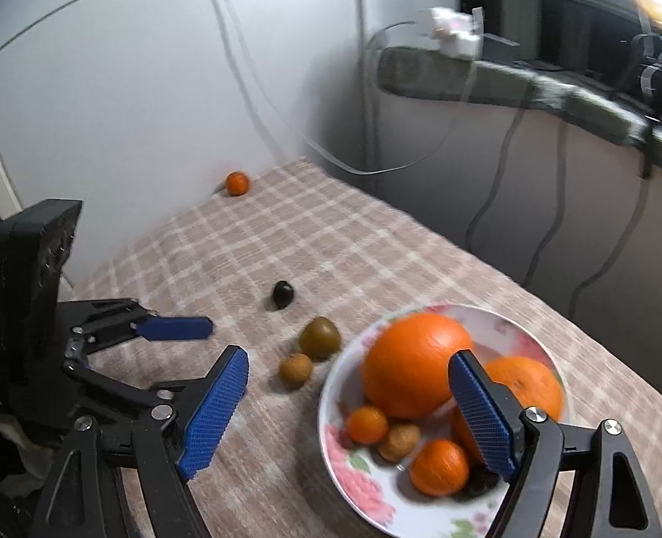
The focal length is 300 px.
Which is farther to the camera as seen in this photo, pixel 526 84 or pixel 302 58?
pixel 302 58

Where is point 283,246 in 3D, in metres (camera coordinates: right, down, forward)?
(-0.056, -0.027, 0.348)

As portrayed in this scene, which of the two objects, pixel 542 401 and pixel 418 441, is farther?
pixel 418 441

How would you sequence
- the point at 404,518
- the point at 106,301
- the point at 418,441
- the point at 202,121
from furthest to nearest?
1. the point at 202,121
2. the point at 106,301
3. the point at 418,441
4. the point at 404,518

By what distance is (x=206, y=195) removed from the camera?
1.493 feet

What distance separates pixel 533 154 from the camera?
0.298 metres

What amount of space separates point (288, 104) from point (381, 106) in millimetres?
173

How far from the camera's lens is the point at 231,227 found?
0.386 metres

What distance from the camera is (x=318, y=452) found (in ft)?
0.598

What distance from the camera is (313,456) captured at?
0.180m

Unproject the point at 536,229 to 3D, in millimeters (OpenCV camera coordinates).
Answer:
(282, -55, 343)

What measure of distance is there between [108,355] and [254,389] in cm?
17.8

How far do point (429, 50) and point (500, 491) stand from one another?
54.9cm

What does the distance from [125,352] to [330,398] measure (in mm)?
221

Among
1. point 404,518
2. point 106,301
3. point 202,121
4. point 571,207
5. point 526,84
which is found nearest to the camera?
point 404,518

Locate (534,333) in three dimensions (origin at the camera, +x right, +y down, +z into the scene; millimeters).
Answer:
(188, 60, 229)

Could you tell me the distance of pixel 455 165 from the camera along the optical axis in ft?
1.380

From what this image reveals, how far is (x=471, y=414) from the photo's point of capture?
0.087 m

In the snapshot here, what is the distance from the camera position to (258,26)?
13.15 inches

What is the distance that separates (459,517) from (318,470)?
0.325 feet

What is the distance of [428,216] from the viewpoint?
0.523 metres

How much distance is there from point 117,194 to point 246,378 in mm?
400

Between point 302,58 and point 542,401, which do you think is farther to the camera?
point 302,58
